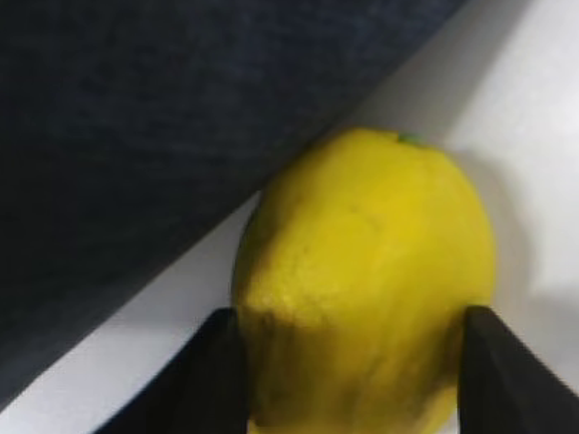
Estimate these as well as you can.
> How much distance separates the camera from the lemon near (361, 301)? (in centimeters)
11.5 centimeters.
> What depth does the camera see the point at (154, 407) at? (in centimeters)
8.8 centimeters.
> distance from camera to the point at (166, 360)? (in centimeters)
19.0 centimeters.
